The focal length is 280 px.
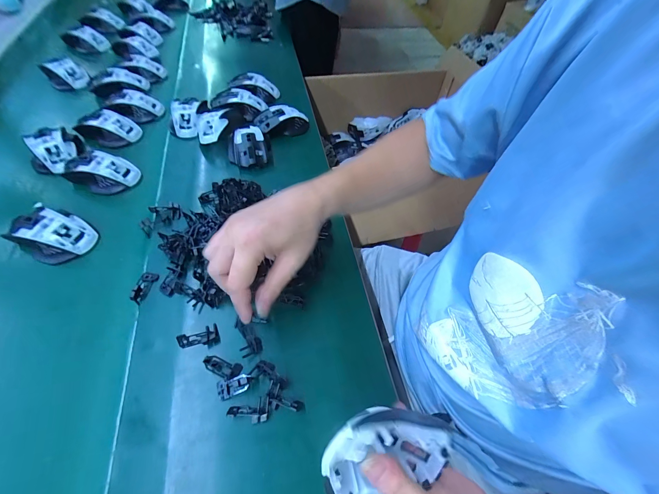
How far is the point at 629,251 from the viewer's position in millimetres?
176

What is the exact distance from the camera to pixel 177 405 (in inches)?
11.98

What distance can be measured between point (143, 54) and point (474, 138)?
33.06 inches

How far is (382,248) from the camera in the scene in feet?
1.81

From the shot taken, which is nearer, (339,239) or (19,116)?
(339,239)

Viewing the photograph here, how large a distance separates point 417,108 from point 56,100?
3.205 feet

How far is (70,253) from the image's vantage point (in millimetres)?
395

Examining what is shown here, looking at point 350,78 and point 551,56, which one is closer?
point 551,56

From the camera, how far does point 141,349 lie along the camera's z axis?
338 millimetres

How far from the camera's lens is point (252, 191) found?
1.552 feet

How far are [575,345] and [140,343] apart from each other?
0.44 metres

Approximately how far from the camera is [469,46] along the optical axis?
1814 millimetres

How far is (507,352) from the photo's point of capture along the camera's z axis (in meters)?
0.25

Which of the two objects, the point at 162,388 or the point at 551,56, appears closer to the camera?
the point at 551,56

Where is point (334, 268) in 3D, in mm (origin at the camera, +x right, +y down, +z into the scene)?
(8, 32, 422)

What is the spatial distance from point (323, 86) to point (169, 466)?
0.88 meters

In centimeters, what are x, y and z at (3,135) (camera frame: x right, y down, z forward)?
(-87.1, -29.9, 74.9)

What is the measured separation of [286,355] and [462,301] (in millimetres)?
222

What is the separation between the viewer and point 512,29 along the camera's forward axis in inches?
68.21

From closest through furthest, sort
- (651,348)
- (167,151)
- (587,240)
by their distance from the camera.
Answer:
(651,348) < (587,240) < (167,151)

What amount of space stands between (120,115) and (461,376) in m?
0.73

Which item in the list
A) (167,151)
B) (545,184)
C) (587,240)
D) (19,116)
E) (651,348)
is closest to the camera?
(651,348)

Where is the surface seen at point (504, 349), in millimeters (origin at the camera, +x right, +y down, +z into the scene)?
(160, 93, 255)
